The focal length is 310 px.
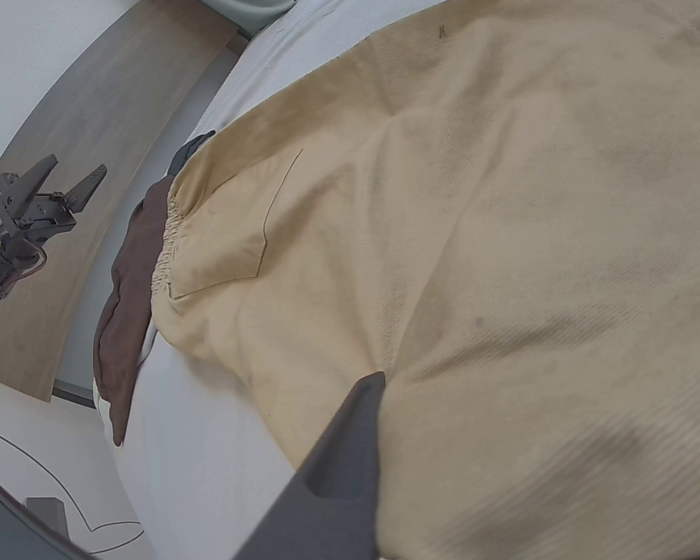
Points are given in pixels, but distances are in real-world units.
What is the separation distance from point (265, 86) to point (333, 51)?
0.215 meters

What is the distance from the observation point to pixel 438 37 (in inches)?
6.01

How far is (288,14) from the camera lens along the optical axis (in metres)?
0.814

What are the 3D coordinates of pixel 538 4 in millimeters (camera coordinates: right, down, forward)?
(105, -153, 111)

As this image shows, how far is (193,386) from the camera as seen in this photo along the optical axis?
10.27 inches

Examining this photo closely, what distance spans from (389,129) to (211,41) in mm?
1291

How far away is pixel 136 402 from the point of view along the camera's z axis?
0.376 meters

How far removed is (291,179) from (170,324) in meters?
0.174

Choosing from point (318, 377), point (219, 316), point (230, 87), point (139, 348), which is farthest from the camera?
point (230, 87)

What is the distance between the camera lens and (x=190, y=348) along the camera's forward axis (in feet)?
0.828

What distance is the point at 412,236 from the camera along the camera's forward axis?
14.5 cm

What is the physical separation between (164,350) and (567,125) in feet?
1.406

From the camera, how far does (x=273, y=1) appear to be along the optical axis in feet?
2.826

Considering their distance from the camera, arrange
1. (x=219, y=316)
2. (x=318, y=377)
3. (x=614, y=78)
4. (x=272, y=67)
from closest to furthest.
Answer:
(x=614, y=78) → (x=318, y=377) → (x=219, y=316) → (x=272, y=67)

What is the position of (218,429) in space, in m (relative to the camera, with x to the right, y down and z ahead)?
(-0.094, 0.108, 0.212)

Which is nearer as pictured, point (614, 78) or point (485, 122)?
point (614, 78)

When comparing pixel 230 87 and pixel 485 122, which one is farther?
pixel 230 87

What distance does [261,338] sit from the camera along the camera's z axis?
18.7 cm

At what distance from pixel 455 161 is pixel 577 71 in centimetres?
7.2

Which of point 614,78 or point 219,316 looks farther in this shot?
point 219,316

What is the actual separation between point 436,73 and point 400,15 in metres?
0.171

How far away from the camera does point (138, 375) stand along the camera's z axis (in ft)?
1.311

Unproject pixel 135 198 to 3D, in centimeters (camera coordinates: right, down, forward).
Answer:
(-66.2, -21.8, 83.5)
